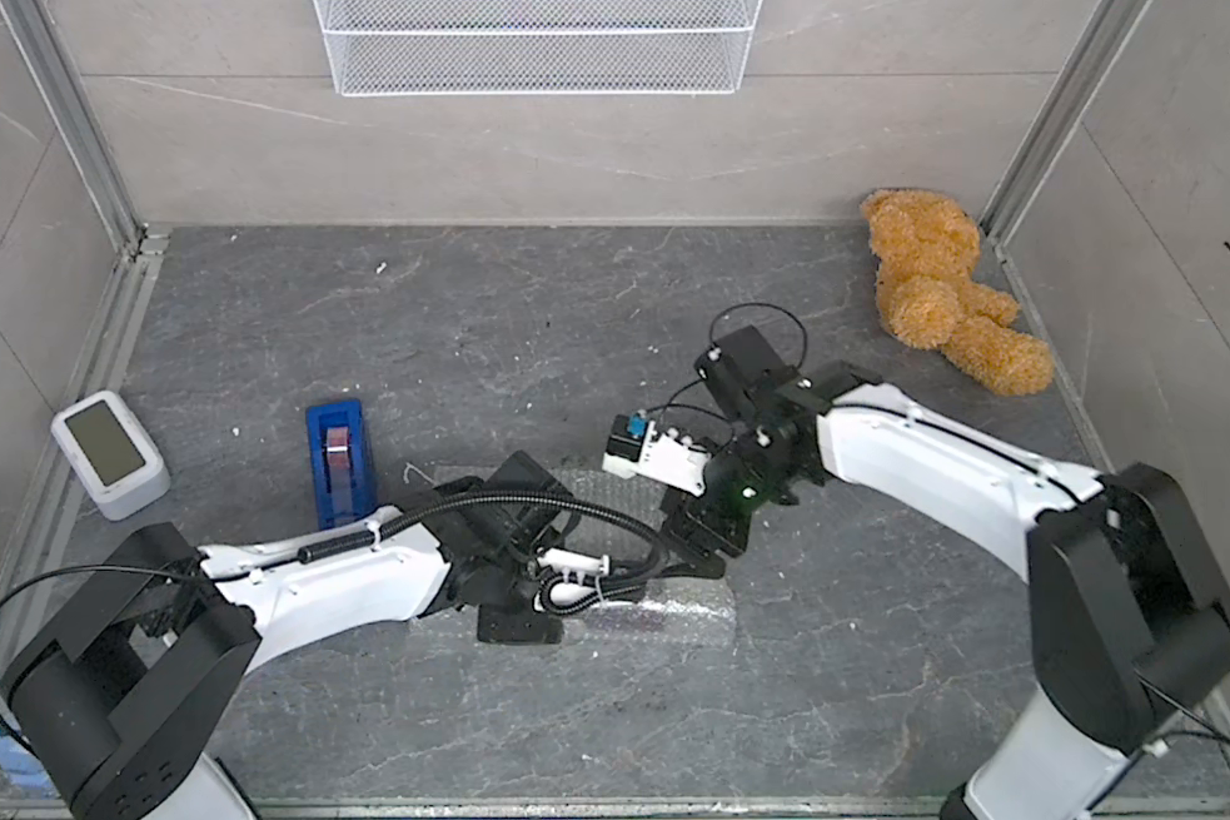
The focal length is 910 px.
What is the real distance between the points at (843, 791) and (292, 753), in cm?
49.1
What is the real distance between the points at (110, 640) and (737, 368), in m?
0.495
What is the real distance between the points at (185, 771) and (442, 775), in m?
0.391
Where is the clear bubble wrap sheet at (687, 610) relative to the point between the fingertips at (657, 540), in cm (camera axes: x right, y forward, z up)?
2.3, -3.3, -5.6
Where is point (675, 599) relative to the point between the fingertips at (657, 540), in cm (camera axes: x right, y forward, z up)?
1.2, -2.9, -4.7
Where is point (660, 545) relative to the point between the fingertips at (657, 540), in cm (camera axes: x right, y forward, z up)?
-0.9, -7.6, 1.5
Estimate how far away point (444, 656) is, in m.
0.874
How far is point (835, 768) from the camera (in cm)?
81.2
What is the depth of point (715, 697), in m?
0.849
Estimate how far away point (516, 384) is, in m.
1.078
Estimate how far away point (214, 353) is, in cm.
110.8
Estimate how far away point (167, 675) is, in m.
0.446
